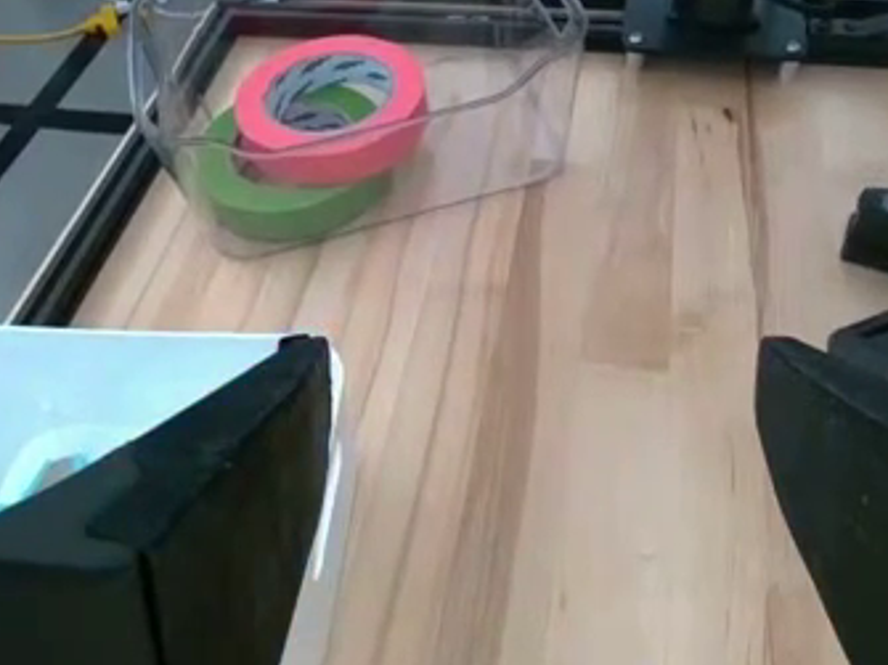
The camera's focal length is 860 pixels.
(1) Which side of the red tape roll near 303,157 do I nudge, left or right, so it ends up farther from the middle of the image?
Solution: Right.
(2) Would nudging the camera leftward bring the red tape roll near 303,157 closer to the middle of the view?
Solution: Yes.
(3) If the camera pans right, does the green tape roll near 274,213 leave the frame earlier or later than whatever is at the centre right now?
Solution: Earlier.
